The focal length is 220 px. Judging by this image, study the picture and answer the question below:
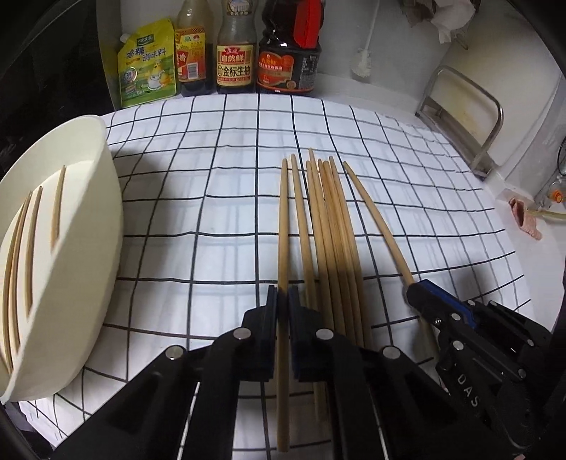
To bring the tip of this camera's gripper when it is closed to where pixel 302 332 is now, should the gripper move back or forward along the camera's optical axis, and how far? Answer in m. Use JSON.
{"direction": "back", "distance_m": 0.050}

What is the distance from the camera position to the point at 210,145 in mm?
221

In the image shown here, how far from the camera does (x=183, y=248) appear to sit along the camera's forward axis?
153mm

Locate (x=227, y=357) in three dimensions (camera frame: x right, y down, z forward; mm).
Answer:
(-18, 40, 63)

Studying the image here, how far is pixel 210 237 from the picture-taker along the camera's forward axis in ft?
0.529

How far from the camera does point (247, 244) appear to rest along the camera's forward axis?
162 millimetres

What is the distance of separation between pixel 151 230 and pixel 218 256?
0.065m

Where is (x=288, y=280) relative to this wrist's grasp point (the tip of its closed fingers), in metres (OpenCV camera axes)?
(0.004, -0.006, 0.016)

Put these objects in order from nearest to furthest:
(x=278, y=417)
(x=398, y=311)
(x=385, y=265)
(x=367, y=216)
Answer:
(x=278, y=417) < (x=398, y=311) < (x=385, y=265) < (x=367, y=216)

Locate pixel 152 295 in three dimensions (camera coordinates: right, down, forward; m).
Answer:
(-0.092, 0.041, 0.130)

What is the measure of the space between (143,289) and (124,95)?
1.335 feet

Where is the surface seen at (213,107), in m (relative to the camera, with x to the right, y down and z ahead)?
(-0.095, -0.179, 0.248)

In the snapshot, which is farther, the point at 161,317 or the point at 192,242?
the point at 192,242

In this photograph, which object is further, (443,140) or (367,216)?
(443,140)

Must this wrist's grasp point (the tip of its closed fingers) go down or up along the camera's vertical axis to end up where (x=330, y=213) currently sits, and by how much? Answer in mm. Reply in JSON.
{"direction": "up", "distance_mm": 56}

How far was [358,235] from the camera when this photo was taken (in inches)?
7.04

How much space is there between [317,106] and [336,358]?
0.313 m

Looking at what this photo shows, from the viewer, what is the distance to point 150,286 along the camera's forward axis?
133 mm

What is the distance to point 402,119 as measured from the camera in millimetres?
366

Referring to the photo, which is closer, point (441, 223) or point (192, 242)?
point (192, 242)

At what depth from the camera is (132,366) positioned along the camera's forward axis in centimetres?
10.0

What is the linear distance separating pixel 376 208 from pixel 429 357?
0.475 feet

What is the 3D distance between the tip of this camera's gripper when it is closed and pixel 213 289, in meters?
0.048

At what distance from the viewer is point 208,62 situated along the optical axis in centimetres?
25.7

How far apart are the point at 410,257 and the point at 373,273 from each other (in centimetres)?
4.8

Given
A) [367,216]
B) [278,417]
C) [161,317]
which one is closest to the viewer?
[278,417]

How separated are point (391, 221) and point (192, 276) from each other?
183mm
